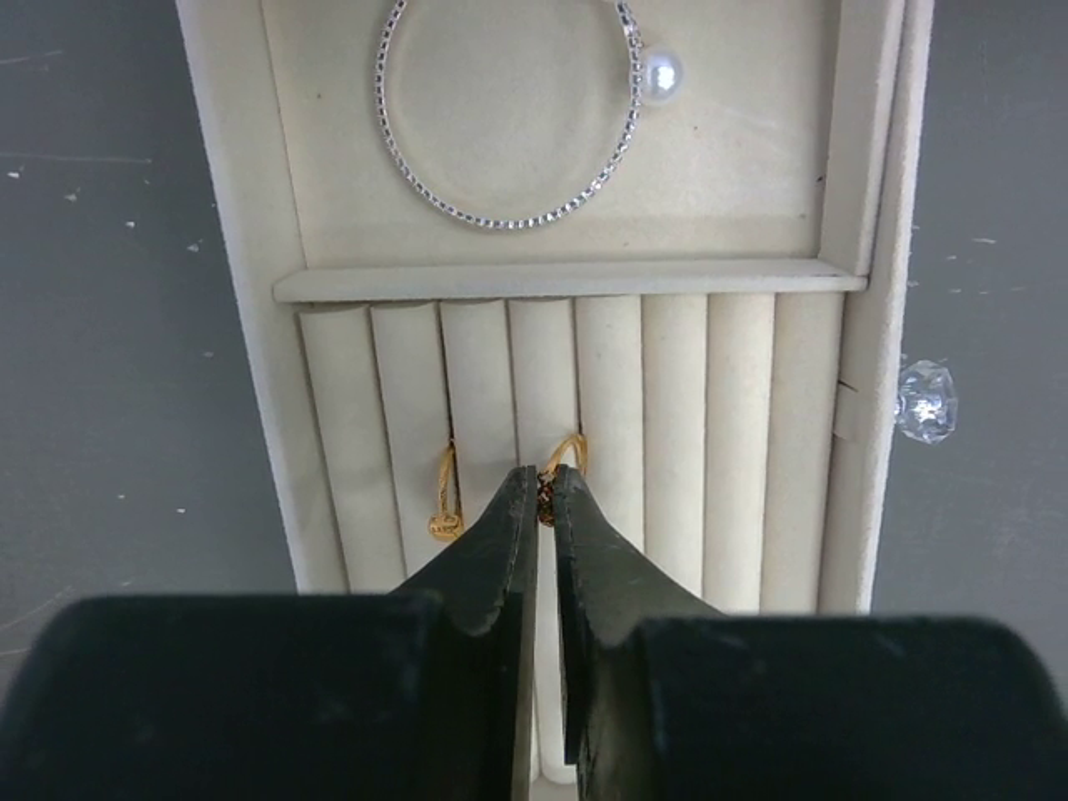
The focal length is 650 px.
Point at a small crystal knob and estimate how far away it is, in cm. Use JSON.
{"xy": [925, 416], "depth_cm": 16.4}
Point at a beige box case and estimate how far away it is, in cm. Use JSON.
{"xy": [703, 321], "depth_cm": 14.5}
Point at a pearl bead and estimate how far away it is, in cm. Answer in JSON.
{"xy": [661, 62], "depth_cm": 13.6}
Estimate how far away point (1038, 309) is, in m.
0.15
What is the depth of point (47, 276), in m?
0.16
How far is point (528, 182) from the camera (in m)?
0.14
